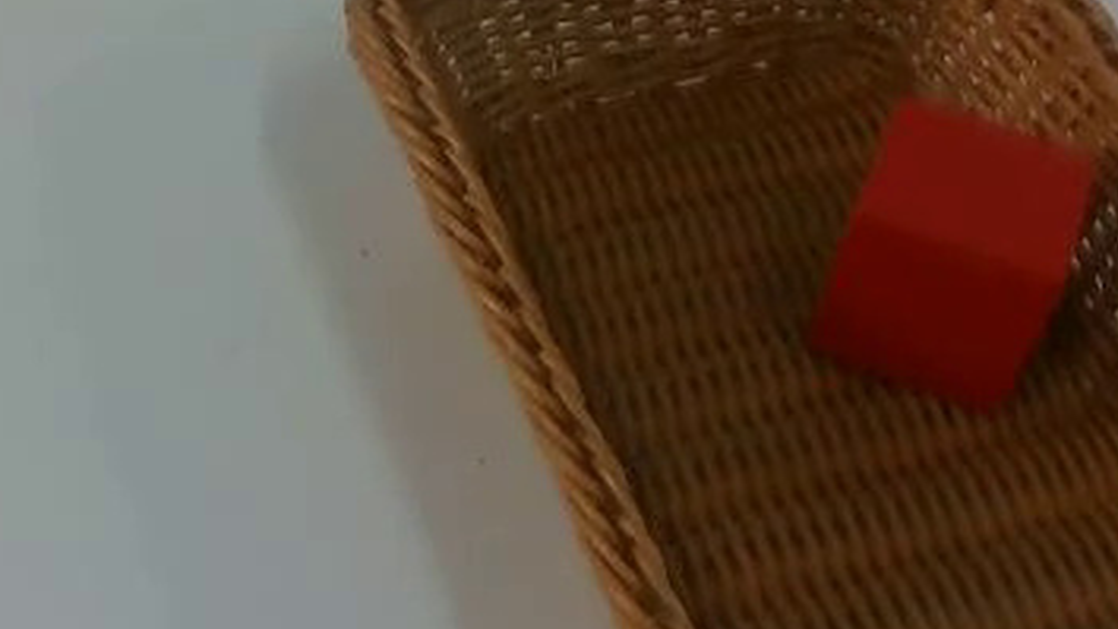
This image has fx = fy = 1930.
Prompt: Could you tell me whether the red block at pixel x=971, y=213 would fit into a gap 100 millimeters wide?
Response: yes

Prompt: Tell me how far into the scene the red block at pixel x=971, y=213 sits, measured from the camera. Use a full sentence.
Response: The distance between the camera and the red block at pixel x=971, y=213 comes out to 460 millimeters.

